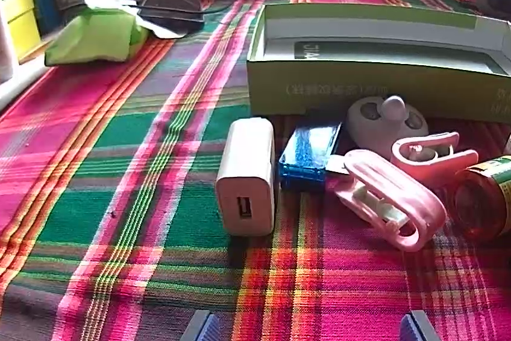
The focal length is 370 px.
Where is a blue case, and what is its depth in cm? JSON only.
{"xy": [310, 157], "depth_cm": 16.4}
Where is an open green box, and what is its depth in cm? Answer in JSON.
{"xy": [406, 78], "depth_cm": 19.4}
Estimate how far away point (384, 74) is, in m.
0.192
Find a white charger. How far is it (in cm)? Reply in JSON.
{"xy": [246, 184], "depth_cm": 13.3}
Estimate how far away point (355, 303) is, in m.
0.131
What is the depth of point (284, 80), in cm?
19.5
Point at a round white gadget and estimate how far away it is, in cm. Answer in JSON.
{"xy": [384, 117], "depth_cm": 18.2}
